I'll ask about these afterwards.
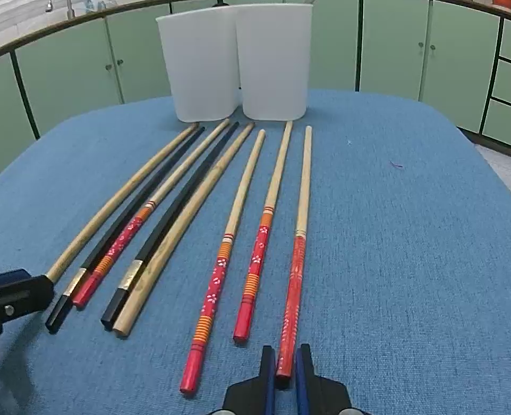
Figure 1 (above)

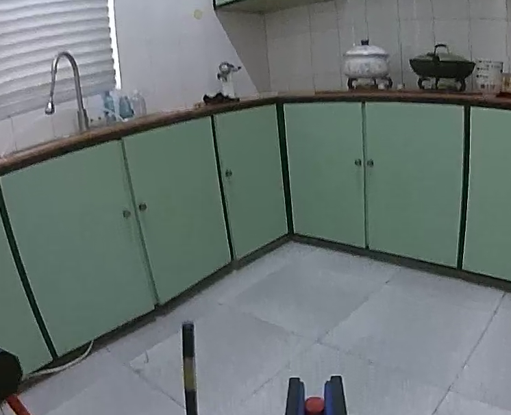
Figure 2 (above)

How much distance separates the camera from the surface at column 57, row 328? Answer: roughly 136.2 cm
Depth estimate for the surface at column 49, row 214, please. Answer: roughly 131.4 cm
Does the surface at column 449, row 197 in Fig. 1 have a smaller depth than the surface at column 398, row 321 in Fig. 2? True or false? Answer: true
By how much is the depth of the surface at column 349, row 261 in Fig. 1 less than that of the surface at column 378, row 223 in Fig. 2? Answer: 170.6 cm
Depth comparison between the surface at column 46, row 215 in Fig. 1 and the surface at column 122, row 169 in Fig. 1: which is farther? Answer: the surface at column 122, row 169 in Fig. 1
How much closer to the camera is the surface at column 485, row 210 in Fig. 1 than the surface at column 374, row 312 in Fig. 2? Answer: 131.2 cm
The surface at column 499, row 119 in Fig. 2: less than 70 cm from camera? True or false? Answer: false
